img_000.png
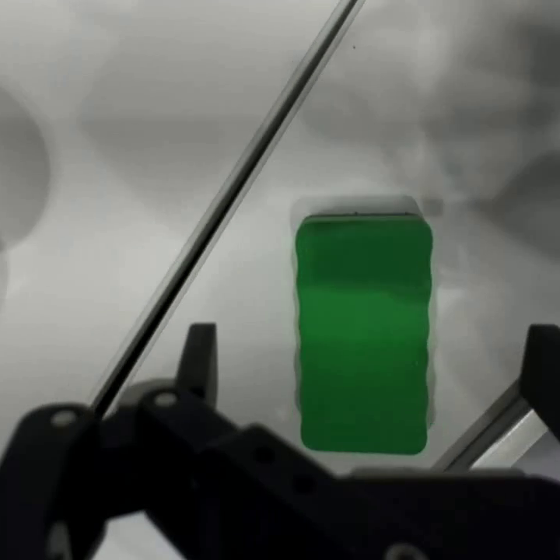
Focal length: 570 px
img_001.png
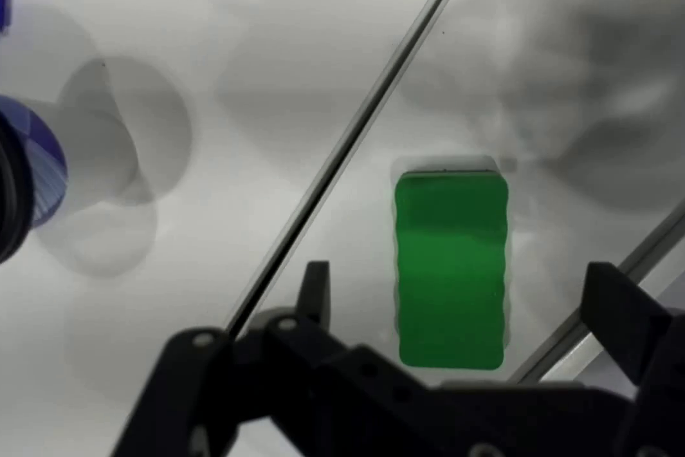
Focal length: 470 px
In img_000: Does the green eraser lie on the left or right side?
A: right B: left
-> A
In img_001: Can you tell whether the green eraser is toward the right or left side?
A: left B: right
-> B
